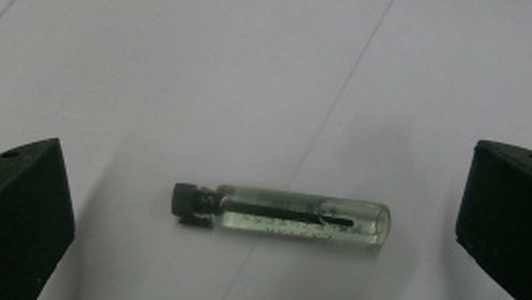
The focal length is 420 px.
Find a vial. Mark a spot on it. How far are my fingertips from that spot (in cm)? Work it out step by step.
Where the fingertips would meet: at (256, 176), depth ≈ 10.8 cm
Vial: at (244, 209), depth ≈ 10.4 cm
Ahead = object depth - fingertip depth = 10.4 - 10.8 = -0.4 cm
Right of the fingertips ≈ -0.3 cm
Down from the fingertips ≈ 0.8 cm
Total distance = √(ahead² + right² + down²) = √((-0.4)² + (-0.3)² + 0.8²) = 0.9 cm
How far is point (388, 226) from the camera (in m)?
0.110
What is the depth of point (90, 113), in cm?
11.3
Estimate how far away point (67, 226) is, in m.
0.095
